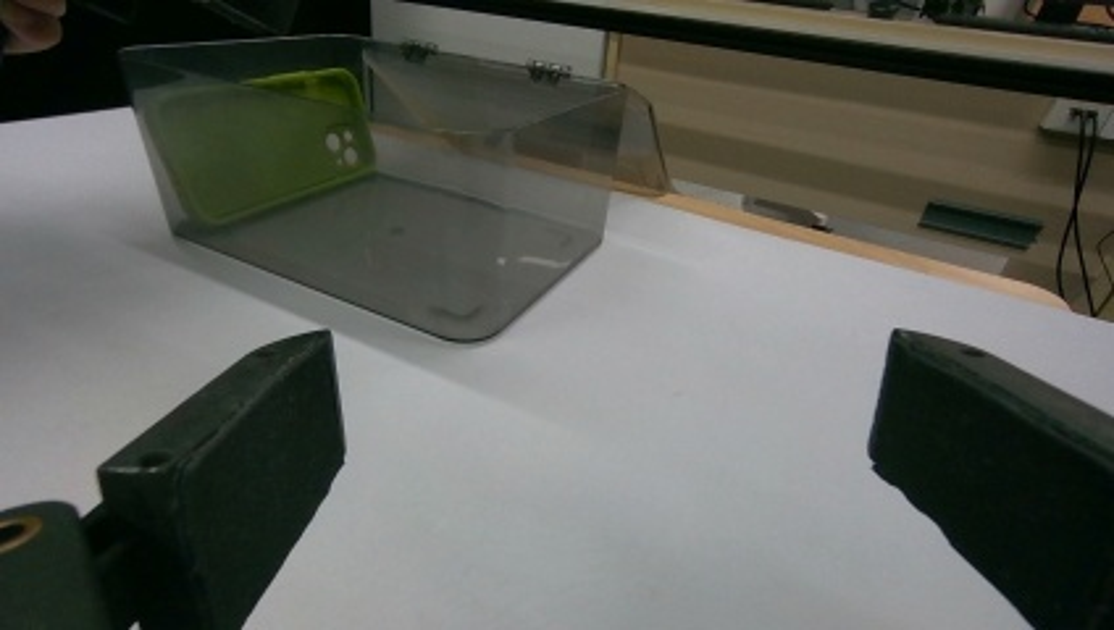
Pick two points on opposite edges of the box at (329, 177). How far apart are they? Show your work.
True size ≈ 25.6 cm
Opposite edges: (147, 151), (605, 217)
Size in the image = √((605 - 147)² + (217 - 151)²) = 463 px
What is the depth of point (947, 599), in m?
0.176
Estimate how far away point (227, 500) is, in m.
0.062
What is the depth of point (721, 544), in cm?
18.6
